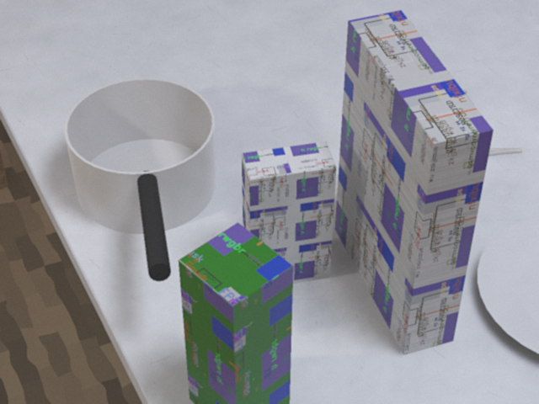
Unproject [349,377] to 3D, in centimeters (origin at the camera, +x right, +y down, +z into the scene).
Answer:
(8.1, 17.7, 109.1)

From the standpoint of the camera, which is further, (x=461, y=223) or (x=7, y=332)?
(x=7, y=332)

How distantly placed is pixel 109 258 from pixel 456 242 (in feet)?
1.328

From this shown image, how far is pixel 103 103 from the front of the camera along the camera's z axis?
50.79 inches

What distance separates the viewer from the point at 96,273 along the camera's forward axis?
1.191 meters

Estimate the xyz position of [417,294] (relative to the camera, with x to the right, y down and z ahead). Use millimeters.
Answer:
(143, 89, 1047)

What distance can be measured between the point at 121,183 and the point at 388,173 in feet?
1.022

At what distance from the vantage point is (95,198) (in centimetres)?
121.6

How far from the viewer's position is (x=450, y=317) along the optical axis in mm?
1094

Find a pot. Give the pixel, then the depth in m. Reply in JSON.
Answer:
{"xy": [141, 142], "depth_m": 1.345}

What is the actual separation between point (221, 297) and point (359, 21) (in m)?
0.315

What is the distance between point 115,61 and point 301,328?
0.528 metres

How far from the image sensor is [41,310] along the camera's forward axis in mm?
2212

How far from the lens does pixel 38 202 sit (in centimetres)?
244.3

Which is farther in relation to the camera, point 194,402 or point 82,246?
point 82,246

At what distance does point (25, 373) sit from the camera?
2.098 meters

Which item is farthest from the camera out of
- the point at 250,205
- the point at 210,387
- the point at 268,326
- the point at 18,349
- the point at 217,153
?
the point at 18,349

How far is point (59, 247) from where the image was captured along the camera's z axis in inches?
92.22
